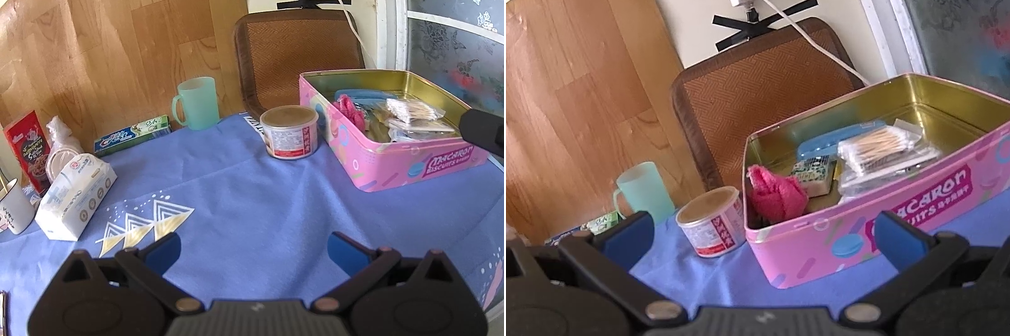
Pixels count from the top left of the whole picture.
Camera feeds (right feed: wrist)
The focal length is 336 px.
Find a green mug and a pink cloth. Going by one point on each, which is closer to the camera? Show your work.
Green mug: at (643, 194), depth: about 55.1 cm
Pink cloth: at (775, 189), depth: about 36.5 cm
Comparison: 36.5 < 55.1
Closer: pink cloth
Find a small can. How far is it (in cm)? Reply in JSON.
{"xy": [713, 225], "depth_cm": 36.5}
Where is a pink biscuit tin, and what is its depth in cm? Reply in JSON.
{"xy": [929, 205], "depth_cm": 25.8}
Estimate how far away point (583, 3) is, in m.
0.56
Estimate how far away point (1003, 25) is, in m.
0.41
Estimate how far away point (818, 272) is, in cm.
27.3
